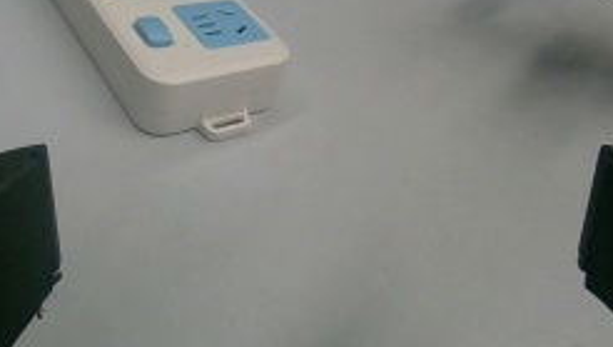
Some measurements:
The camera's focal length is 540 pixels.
As seen in the photo, which lies farther from the camera: the spot at pixel (x=11, y=213) or the spot at pixel (x=170, y=141)?

the spot at pixel (x=170, y=141)

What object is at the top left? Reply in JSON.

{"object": "power strip"}

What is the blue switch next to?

The blue switch is next to the blue socket panel on the white power strip.

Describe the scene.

A white power strip with a blue switch and a blue socket panel lies on a plain grey surface, partly cut off by the top of the picture. Dark gripper fingers show at the left and right edges. A blurry dark shadow is visible toward the upper right.

The spot at pixel (x=556, y=88) is how far from the camera (inches)?

approx. 13.8 inches

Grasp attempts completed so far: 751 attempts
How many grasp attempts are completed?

So far, 751 grasp attempts have been completed.

